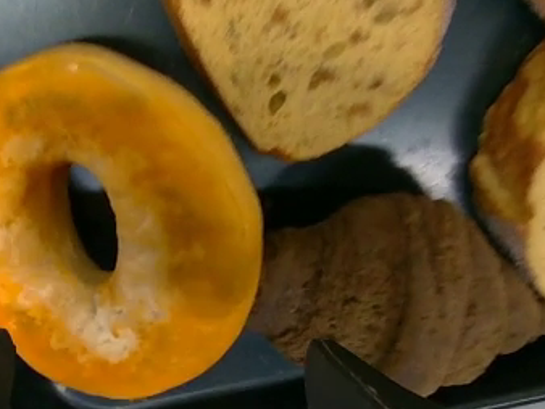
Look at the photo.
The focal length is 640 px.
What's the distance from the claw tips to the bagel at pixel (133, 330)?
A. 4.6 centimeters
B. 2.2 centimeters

B.

